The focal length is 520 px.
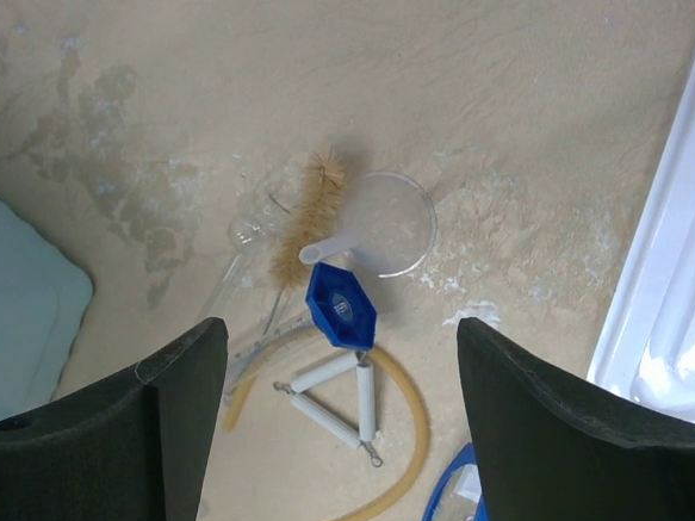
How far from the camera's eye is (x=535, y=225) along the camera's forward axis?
279 mm

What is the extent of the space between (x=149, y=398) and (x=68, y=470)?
2.7 centimetres

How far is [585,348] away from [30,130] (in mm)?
424

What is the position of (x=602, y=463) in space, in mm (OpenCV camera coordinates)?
(33, 26, 66)

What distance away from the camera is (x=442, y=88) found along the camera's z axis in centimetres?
28.3

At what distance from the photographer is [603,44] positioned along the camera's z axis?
252 mm

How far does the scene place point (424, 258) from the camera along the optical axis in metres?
0.304

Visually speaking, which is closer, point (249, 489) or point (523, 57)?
point (523, 57)

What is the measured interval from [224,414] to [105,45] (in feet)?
0.903

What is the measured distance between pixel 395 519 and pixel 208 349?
0.274 metres

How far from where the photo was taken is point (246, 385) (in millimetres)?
371

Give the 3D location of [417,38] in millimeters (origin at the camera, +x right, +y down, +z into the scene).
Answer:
(38, -120, 283)

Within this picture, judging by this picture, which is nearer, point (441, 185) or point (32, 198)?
point (441, 185)

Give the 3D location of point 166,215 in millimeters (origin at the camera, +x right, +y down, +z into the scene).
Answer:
(-129, -32, 369)

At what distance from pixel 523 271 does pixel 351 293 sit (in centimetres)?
9.9

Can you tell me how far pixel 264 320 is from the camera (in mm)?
354

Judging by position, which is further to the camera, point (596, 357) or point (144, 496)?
point (596, 357)

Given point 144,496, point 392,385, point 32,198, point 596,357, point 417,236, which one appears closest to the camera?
point 144,496

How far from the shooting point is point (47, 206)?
41.1 cm

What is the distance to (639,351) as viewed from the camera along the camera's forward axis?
257 millimetres

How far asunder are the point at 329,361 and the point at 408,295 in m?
0.070

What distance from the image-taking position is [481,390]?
12.4 cm

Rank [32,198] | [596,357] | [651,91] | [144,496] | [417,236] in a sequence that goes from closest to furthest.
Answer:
[144,496] < [651,91] < [596,357] < [417,236] < [32,198]
